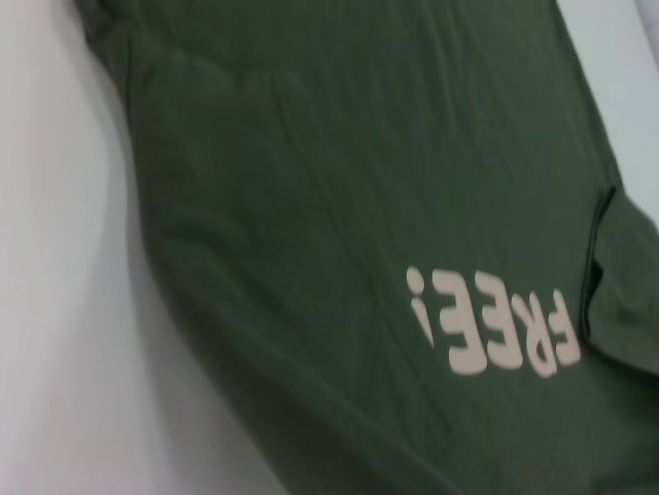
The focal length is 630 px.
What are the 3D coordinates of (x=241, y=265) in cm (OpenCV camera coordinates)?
(-3.1, 0.5, 23.6)

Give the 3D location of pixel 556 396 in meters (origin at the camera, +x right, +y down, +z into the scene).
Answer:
(0.138, 0.085, 0.373)

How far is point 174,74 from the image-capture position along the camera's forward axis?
9.57 inches

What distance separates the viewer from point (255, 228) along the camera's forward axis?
0.811ft

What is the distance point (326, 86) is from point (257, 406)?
0.170 meters

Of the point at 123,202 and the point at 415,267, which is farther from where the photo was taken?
the point at 415,267

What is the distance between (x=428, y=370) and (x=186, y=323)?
0.130m

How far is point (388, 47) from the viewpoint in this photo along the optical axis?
1.208 feet

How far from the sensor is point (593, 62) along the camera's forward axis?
2.168 feet

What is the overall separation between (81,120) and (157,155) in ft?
0.089

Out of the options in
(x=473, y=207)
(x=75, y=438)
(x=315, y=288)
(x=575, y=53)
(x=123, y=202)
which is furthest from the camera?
(x=575, y=53)

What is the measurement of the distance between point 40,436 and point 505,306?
0.875 ft

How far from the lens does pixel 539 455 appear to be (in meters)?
0.337

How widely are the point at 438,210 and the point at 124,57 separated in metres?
0.188

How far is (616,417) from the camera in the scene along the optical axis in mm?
419

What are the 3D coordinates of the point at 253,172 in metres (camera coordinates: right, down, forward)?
(-0.028, -0.032, 0.257)

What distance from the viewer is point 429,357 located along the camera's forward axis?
299mm

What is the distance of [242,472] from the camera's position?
0.212 m

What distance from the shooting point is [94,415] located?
0.184m

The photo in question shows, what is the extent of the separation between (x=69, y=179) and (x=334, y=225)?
0.387 feet

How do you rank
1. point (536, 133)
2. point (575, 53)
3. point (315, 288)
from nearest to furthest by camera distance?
point (315, 288)
point (536, 133)
point (575, 53)

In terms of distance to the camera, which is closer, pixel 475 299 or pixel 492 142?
pixel 475 299

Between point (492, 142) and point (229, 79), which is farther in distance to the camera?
point (492, 142)
